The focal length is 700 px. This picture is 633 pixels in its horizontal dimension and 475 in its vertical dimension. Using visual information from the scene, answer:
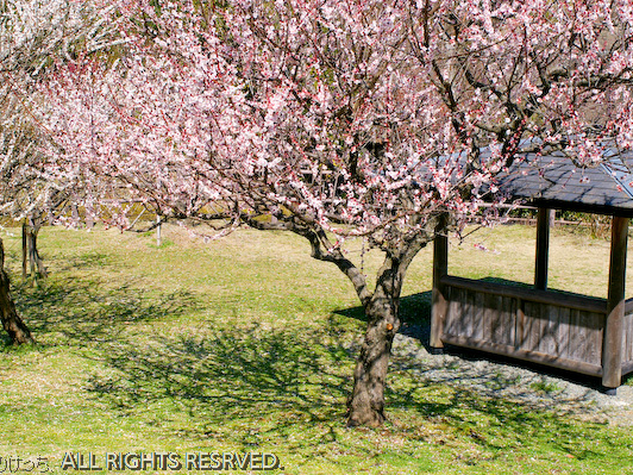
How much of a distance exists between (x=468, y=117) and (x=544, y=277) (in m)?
7.89

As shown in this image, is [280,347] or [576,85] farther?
[280,347]

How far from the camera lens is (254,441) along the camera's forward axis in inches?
385

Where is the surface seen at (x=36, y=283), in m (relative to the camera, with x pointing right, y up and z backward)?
(-8.13, -1.35, -20.04)

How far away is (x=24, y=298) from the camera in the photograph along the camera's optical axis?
18.7 meters

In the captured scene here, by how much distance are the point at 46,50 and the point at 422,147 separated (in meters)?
8.79

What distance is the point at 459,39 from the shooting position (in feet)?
30.8

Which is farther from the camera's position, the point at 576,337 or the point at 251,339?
the point at 251,339

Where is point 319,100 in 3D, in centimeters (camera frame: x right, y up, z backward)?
(4, 172, -874)

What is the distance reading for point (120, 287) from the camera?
65.3 feet

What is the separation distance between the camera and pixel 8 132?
1339 centimetres

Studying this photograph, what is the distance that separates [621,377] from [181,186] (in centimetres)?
843

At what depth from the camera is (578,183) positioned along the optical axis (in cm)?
1181

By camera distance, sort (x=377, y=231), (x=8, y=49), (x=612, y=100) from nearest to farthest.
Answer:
(x=377, y=231) < (x=612, y=100) < (x=8, y=49)

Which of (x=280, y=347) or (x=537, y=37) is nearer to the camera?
(x=537, y=37)

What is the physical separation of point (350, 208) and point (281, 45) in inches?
108

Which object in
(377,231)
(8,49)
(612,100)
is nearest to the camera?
(377,231)

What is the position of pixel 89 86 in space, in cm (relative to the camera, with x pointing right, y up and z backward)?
(-498, 332, -1521)

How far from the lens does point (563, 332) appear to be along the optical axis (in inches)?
487

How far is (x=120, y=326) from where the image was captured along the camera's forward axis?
16.3 m

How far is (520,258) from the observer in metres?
23.9

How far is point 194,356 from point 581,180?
8.09 meters

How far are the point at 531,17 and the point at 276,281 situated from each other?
12633 millimetres
